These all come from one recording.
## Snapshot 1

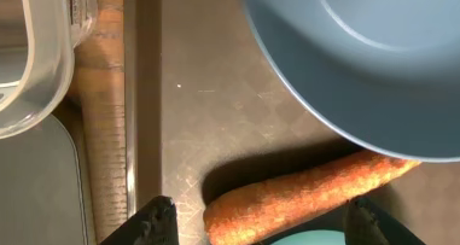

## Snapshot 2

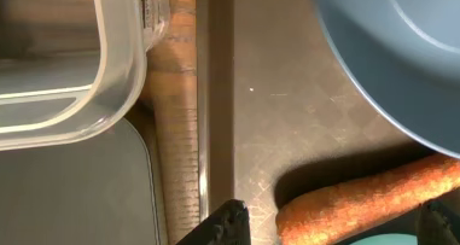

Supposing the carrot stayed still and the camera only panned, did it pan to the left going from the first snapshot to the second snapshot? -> yes
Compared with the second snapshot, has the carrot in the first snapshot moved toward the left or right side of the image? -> left
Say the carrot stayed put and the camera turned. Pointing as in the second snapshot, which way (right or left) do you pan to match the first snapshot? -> right
